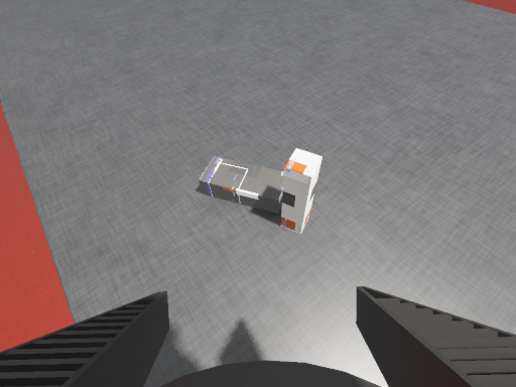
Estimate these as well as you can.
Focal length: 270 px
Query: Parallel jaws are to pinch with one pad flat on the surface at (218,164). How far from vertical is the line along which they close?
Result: 0 degrees
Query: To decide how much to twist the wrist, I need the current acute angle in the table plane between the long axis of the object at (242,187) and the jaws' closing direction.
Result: 20 degrees
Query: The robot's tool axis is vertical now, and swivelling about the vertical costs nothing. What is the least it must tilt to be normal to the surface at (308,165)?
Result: 1 degree
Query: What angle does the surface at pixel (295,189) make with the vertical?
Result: 0 degrees
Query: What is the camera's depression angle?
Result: 53 degrees
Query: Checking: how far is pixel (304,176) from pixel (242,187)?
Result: 10 cm
